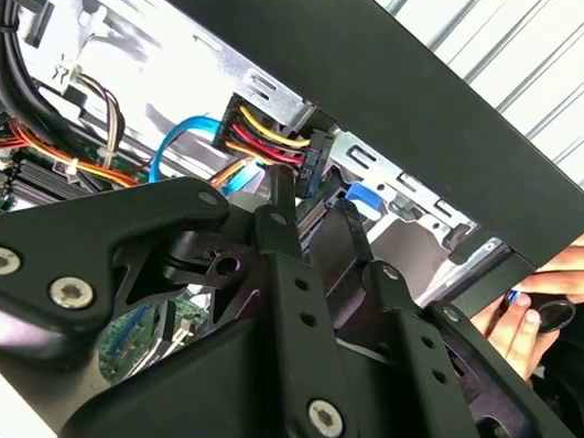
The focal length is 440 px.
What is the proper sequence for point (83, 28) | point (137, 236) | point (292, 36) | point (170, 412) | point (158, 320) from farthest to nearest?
point (158, 320) > point (83, 28) > point (292, 36) > point (137, 236) > point (170, 412)

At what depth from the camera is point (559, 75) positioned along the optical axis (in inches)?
13.12

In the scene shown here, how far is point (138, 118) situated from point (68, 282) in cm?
28.2

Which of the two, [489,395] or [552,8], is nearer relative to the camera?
[489,395]

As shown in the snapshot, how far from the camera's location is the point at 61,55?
0.783 feet

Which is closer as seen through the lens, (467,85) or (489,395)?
(489,395)

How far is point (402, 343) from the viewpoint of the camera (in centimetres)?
9.3

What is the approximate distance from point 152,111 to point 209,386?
0.292m

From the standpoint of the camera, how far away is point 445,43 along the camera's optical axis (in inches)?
12.38

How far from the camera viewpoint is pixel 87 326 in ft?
0.212

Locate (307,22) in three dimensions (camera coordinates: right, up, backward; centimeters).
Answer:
(0.5, 6.0, -13.5)

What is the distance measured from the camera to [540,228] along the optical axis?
0.619 ft

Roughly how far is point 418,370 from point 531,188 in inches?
4.86

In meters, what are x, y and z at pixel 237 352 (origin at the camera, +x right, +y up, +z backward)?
(-0.010, -0.024, -0.076)

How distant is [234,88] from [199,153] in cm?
20.4

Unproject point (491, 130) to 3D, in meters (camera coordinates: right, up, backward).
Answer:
(0.072, 0.032, -0.160)

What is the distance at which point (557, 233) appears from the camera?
191 mm

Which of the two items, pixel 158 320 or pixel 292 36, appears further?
pixel 158 320

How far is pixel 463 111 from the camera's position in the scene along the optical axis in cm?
15.5

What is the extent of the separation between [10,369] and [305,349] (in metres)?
0.046

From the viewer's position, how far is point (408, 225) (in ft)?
0.931

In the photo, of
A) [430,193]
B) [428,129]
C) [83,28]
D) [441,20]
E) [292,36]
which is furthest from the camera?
[441,20]

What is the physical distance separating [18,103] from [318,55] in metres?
0.143
